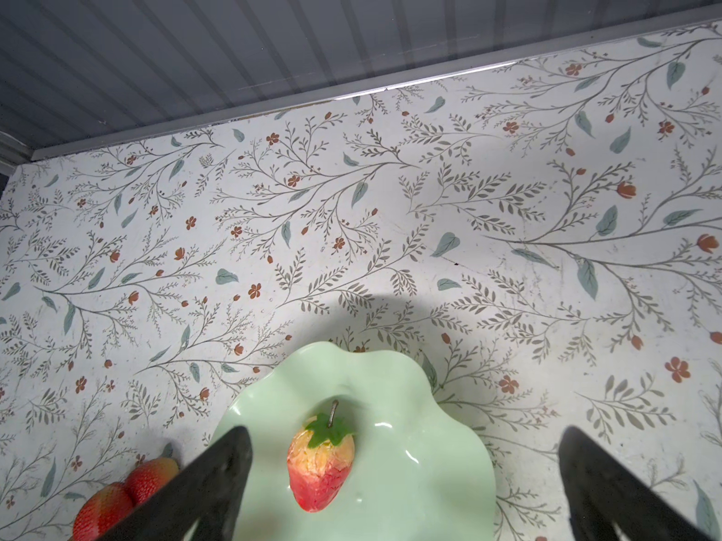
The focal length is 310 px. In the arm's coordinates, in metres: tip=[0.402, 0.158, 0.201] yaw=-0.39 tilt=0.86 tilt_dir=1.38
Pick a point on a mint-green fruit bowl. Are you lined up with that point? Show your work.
Mint-green fruit bowl: at (414, 499)
Going straight down, the gripper lands at: (445, 418)
Error right in the image ~ -0.034 m
Error up in the image ~ -0.060 m
Image right, in the arm's axes = (cos(yaw), sin(yaw)) = (cos(-0.39), sin(-0.39)) = (0.925, -0.380)
Image up, in the arm's axes = (-sin(yaw), cos(yaw)) = (0.380, 0.925)
Move = error right * image right + error up * image up = -0.034 * (0.925, -0.380) + (-0.060) * (0.380, 0.925) = (-0.054, -0.043) m
New position = tip + move = (0.402, 0.158) + (-0.054, -0.043) = (0.348, 0.115) m
Length of the move = sqrt((-0.054)**2 + (-0.043)**2) = 0.069 m
Lined up (within 0.02 m)? 0.069 >= 0.02, so no
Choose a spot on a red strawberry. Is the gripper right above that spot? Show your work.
Red strawberry: at (148, 478)
Going straight down, the gripper lands at: (445, 418)
Error right in the image ~ -0.273 m
Error up in the image ~ -0.051 m
Image right, in the arm's axes = (cos(yaw), sin(yaw)) = (cos(-0.39), sin(-0.39)) = (0.925, -0.380)
Image up, in the arm's axes = (-sin(yaw), cos(yaw)) = (0.380, 0.925)
Move = error right * image right + error up * image up = -0.273 * (0.925, -0.380) + (-0.051) * (0.380, 0.925) = (-0.272, 0.057) m
New position = tip + move = (0.402, 0.158) + (-0.272, 0.057) = (0.130, 0.215) m
Length of the move = sqrt((-0.272)**2 + 0.057**2) = 0.278 m
Lined up (within 0.02 m)? 0.278 >= 0.02, so no
